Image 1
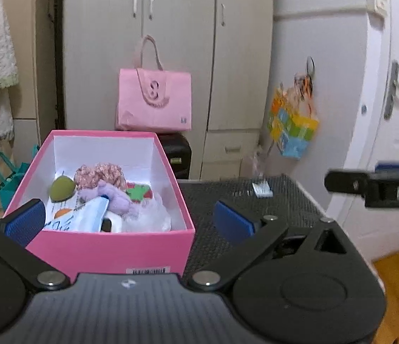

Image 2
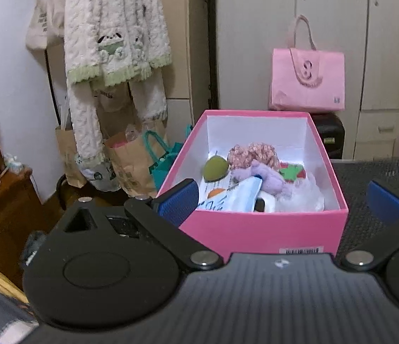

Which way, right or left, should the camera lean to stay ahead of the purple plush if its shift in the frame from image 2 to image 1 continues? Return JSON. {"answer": "left"}
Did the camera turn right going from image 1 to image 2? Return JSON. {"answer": "no"}
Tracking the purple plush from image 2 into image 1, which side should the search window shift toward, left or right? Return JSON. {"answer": "left"}
